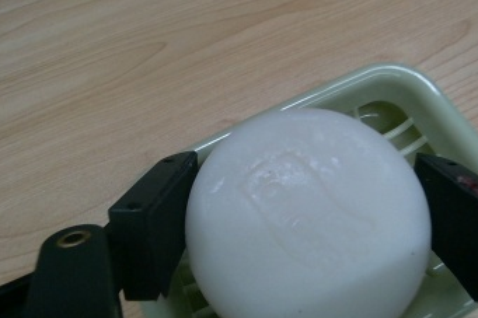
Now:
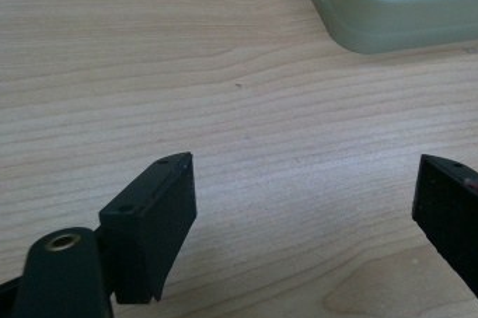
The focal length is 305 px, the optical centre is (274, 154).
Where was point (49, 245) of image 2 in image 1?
on the gripper
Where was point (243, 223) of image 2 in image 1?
out of view
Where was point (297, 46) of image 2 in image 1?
out of view
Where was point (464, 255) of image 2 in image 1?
on the gripper
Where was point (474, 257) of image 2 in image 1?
on the gripper
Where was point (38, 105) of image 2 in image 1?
out of view
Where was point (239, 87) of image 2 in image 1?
out of view
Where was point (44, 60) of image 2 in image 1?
out of view
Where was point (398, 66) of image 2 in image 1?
out of view
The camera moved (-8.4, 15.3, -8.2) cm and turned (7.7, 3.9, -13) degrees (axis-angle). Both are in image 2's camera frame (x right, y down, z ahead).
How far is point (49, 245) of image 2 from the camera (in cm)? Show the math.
Same point in image 1: it moves with the camera, so can't triangulate
Estimated depth ~ 6.1 cm
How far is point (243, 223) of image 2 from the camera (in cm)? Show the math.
Same point in image 1: out of view, so can't triangulate
Estimated depth ~ 11.9 cm
